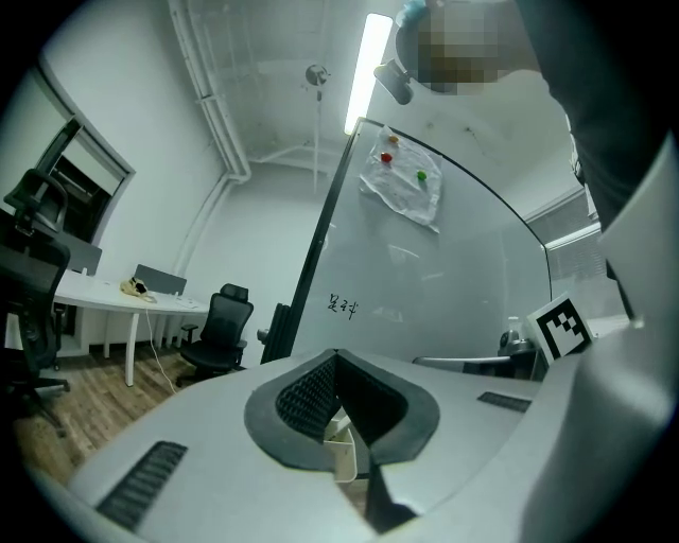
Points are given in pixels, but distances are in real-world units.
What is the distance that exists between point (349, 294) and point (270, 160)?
306.3 cm

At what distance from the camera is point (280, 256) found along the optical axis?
203.8 centimetres

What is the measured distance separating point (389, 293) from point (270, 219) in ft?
7.475

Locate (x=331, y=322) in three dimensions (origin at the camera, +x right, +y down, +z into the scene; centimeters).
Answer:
(-1.1, 7.9, 24.3)

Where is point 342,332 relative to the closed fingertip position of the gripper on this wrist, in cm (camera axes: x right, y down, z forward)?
(-0.2, 4.1, 13.3)

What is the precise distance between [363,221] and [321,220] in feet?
0.252

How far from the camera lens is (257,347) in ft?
5.809

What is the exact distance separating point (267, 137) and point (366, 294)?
10.077 ft

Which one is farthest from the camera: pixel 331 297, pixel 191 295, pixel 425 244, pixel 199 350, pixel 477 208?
pixel 191 295

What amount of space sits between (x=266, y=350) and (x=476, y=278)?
0.466 metres

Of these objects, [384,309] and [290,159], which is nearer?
[384,309]

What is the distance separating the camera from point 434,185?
350mm

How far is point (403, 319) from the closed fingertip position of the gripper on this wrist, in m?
0.191

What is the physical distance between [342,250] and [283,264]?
1895mm

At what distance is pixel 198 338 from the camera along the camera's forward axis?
4.982 feet

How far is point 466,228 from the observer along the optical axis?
34.4 cm

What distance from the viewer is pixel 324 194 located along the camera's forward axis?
2.323 metres

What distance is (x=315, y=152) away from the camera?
175.7 cm

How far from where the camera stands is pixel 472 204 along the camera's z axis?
0.375m

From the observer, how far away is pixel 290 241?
6.876ft

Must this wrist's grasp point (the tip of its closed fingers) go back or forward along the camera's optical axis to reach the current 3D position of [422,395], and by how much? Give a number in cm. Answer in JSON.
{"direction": "back", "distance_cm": 6.1}

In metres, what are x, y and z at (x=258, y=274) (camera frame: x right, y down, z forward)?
(-1.038, 0.021, 1.949)

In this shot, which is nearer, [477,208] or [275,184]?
[477,208]

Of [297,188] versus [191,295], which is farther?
[297,188]

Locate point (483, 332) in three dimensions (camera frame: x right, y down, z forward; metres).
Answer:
(0.351, 0.146, 0.297)

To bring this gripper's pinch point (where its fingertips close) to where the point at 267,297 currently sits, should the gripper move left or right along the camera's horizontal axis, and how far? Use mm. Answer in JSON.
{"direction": "left", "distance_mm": 899}

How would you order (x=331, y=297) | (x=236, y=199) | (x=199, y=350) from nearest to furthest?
(x=331, y=297) → (x=199, y=350) → (x=236, y=199)
